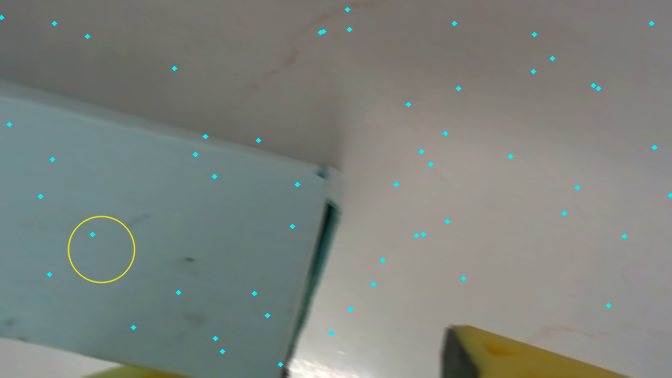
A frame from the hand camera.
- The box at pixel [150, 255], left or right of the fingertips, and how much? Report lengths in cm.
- Left 3.3cm
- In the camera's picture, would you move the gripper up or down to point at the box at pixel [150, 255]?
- Up
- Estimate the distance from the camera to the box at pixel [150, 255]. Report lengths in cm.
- 7.1cm
